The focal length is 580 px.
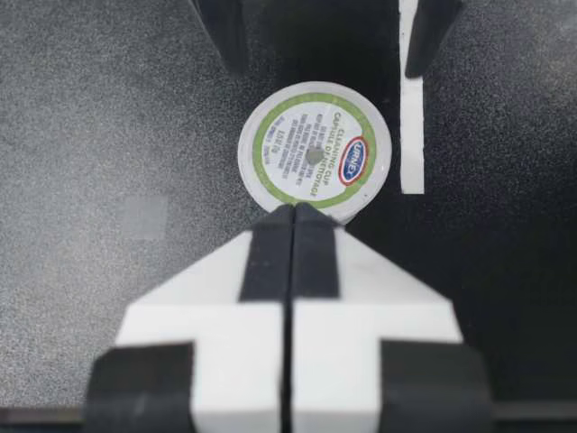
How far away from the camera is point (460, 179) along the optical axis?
8.80 inches

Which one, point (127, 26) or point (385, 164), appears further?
point (127, 26)

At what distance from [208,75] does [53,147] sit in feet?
0.239

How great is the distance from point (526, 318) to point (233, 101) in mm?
143

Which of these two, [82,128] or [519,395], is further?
[82,128]

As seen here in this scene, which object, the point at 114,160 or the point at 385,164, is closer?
the point at 385,164

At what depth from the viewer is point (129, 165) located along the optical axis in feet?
0.782

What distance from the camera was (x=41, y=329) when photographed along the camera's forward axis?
22.2cm

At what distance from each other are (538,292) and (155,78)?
177 millimetres

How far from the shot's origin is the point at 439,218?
0.220m

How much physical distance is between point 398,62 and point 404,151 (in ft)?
0.129

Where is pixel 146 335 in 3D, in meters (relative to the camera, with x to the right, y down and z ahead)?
(-0.017, 0.013, 0.068)

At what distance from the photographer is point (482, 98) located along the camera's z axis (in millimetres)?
232

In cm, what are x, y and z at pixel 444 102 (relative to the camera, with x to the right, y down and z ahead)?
(6.4, -5.0, 23.3)

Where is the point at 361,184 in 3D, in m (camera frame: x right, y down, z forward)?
(0.025, -0.013, 0.189)

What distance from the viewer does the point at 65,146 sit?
0.800ft

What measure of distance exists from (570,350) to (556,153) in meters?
0.075

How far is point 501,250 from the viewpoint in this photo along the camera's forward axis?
8.44 inches

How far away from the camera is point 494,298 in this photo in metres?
0.210

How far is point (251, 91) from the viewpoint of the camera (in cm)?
24.2

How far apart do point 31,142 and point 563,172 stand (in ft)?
0.715
